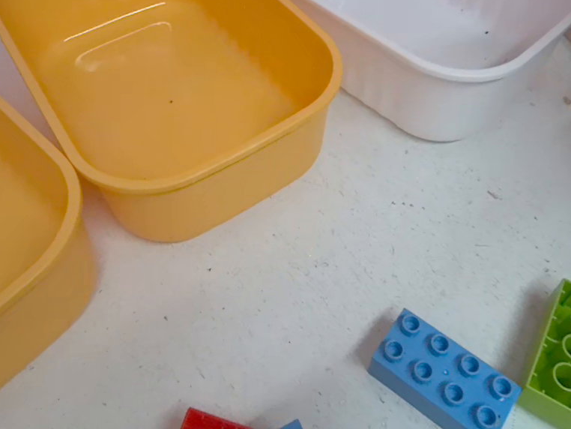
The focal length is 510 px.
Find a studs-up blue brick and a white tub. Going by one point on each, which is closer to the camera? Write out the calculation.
Studs-up blue brick: pixel (449, 385), depth: about 23.3 cm
White tub: pixel (445, 4), depth: about 42.6 cm
Comparison: 23.3 < 42.6
Answer: studs-up blue brick
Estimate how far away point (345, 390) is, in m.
0.256
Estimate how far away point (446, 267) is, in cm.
29.3
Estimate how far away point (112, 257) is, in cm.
29.8
